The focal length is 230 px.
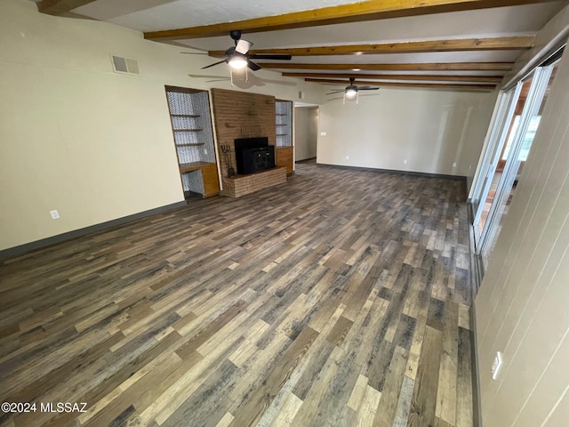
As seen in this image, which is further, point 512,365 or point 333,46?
point 333,46

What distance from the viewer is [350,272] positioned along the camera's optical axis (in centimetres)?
260

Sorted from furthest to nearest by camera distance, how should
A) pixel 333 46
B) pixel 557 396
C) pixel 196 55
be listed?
1. pixel 196 55
2. pixel 333 46
3. pixel 557 396

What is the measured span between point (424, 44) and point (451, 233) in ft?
8.74

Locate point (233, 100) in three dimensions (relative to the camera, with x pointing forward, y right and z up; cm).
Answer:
(512, -115, 256)

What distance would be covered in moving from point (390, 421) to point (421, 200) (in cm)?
475

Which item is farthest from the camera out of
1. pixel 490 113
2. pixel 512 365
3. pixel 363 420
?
pixel 490 113

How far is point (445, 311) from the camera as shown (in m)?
2.06

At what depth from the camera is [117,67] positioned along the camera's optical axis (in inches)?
135

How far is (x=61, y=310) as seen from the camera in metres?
2.11

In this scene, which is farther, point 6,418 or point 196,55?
point 196,55

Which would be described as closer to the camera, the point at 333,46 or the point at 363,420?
the point at 363,420

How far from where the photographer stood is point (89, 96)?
324 cm

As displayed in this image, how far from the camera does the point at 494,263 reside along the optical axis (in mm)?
1808

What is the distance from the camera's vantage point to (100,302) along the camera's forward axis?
2.19m

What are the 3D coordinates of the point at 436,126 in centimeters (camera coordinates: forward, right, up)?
(678, 452, 259)

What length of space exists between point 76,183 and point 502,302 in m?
4.91

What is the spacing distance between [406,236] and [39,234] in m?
5.25

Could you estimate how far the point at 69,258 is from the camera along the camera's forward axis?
2.93 meters

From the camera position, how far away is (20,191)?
9.53ft

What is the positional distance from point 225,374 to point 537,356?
5.42 ft

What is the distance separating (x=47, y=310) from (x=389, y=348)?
9.91 ft

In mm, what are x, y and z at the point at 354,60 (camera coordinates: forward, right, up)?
(4090, 1256, 2760)
